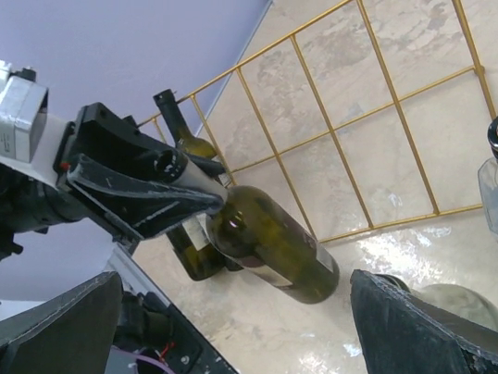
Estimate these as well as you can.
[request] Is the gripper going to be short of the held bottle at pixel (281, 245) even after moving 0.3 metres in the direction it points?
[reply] No.
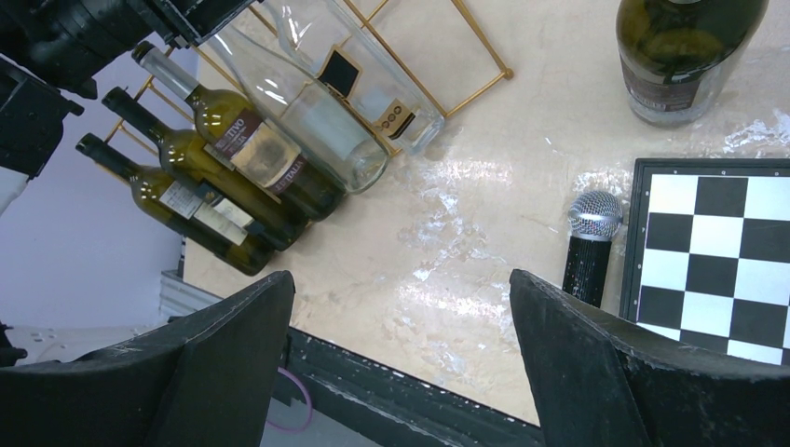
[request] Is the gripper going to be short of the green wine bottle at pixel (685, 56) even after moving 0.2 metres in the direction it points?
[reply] No.
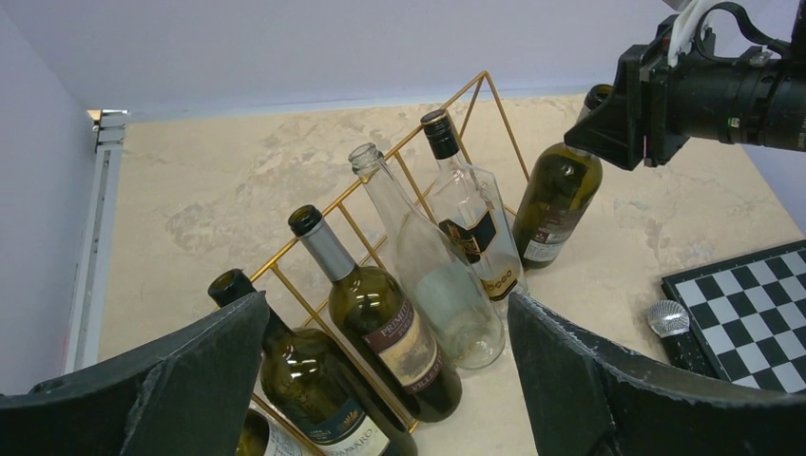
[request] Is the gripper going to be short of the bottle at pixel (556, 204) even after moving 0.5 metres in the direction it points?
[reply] No.
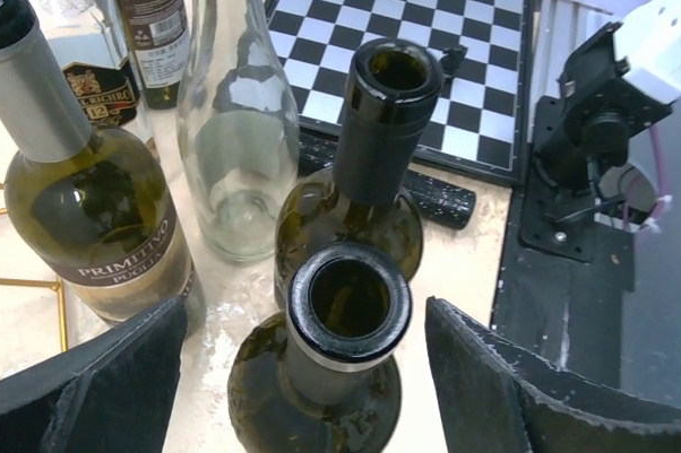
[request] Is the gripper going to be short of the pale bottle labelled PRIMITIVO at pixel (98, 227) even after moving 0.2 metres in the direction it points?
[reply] No.
